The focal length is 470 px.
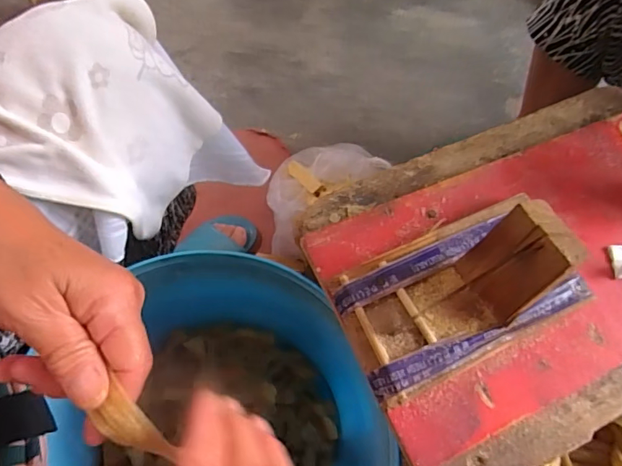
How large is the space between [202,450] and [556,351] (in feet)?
0.788

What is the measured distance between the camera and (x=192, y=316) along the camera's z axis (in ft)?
1.768

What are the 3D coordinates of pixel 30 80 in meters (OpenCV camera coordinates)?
(-0.212, -0.115, 0.358)

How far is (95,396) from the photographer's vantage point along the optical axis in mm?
224

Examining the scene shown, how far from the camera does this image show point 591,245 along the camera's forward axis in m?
0.354

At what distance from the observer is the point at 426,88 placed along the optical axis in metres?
0.981

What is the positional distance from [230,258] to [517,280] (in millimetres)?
234

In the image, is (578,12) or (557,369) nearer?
(557,369)

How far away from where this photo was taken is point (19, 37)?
0.361 meters

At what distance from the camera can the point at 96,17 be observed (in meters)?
0.377

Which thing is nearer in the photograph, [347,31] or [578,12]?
[578,12]

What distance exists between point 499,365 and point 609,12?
0.498m

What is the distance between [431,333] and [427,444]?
0.066m

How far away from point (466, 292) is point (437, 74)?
810 millimetres

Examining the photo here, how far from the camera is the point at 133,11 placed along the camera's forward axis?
0.419 metres

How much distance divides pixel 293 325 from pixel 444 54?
767mm

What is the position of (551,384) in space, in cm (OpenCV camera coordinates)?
(15.6, 9.8, 30.7)

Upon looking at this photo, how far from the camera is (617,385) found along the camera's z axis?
1.062ft

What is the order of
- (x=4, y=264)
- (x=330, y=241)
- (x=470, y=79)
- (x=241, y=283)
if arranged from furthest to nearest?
(x=470, y=79), (x=241, y=283), (x=330, y=241), (x=4, y=264)

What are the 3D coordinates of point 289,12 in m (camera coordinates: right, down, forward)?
(-0.047, -0.489, 1.045)

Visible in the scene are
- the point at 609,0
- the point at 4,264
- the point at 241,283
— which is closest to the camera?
the point at 4,264

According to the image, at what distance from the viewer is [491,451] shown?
0.978 feet
